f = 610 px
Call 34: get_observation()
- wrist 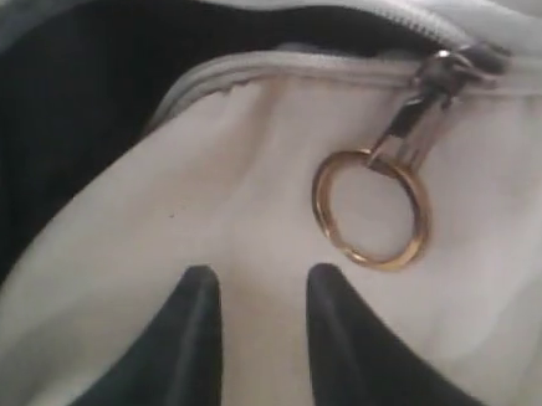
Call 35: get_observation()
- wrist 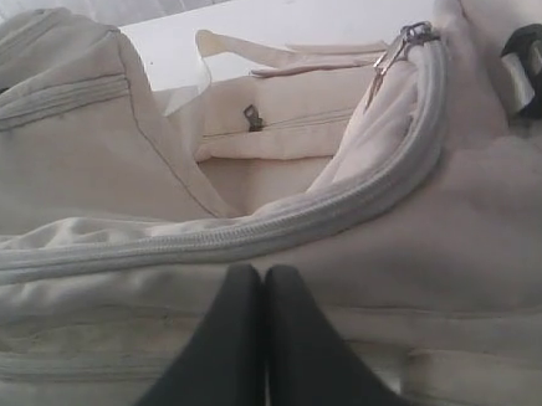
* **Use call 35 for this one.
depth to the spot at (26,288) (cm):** 22
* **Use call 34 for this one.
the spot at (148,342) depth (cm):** 9
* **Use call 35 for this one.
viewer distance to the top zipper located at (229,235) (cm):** 20
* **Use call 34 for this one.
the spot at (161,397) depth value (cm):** 8
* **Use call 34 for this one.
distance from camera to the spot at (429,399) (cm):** 8
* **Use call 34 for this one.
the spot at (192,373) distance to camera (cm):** 9
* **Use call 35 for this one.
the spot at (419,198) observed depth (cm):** 19
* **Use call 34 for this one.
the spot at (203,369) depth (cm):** 10
